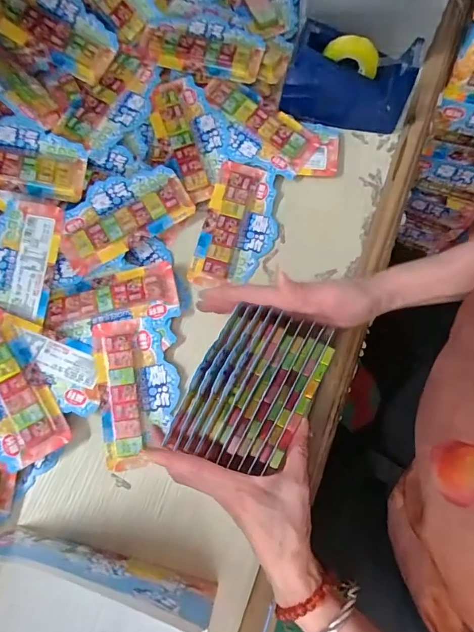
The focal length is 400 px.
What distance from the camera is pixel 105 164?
17.71 inches

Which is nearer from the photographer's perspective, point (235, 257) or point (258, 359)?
point (258, 359)

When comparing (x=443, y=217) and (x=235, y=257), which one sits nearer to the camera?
(x=235, y=257)

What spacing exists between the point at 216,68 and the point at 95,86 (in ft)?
0.456

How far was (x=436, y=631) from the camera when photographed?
0.816 feet

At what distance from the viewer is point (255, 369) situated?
36.9 cm

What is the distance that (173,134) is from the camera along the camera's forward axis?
0.453 metres

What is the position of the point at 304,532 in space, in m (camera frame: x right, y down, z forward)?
(0.053, 0.168, 0.310)

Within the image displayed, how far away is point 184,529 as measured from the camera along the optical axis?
0.378 m

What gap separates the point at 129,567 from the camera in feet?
1.098

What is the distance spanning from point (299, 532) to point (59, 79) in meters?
0.528

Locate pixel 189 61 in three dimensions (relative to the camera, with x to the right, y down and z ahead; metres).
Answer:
(-0.055, -0.295, 0.464)

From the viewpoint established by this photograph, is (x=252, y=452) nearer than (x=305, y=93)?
Yes

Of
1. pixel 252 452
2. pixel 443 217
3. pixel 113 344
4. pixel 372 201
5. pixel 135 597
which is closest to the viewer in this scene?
pixel 135 597

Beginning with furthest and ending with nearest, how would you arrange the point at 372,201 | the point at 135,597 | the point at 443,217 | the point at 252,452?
1. the point at 443,217
2. the point at 372,201
3. the point at 252,452
4. the point at 135,597

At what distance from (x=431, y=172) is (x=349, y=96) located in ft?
0.813

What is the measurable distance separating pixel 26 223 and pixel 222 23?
1.077 ft

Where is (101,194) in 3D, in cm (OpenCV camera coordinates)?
(-14.6, -13.1, 43.1)

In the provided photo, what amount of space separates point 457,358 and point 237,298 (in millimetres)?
180

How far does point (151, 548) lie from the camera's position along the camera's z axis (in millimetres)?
370

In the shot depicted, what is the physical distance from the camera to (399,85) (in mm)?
408

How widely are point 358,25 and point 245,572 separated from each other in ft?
1.869

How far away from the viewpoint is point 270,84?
0.475m
